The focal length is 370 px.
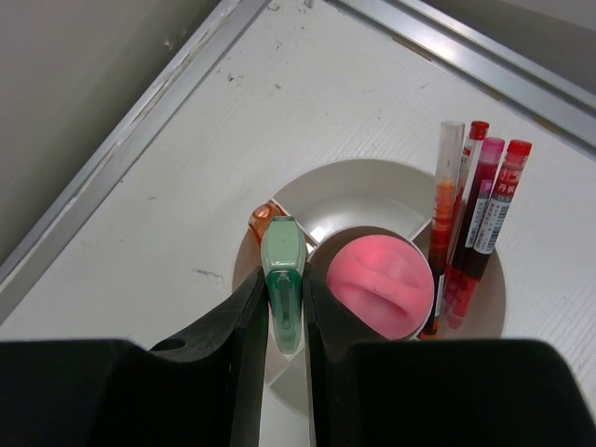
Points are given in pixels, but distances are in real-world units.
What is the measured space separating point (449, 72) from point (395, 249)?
0.27m

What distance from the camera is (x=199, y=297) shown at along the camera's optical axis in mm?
305

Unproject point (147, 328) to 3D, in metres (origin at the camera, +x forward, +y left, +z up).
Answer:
(0.306, 0.127, -0.085)

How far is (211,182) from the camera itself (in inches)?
12.71

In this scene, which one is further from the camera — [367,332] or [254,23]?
[254,23]

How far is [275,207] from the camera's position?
207 millimetres

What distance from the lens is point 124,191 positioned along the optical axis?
331 millimetres

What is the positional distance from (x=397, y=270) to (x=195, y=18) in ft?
1.21

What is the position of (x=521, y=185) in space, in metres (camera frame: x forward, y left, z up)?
(0.290, -0.176, 0.032)

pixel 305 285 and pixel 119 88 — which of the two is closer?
pixel 305 285

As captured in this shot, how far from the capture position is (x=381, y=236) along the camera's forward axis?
14.6 cm

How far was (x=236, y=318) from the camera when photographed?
0.298 feet

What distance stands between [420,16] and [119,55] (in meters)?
0.28

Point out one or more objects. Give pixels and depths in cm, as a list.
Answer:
- green marker (281, 250): 12.6 cm

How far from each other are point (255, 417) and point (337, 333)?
1.35 inches

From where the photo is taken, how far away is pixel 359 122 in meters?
0.32

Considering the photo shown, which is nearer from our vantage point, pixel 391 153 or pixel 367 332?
pixel 367 332

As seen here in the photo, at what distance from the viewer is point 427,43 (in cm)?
34.0
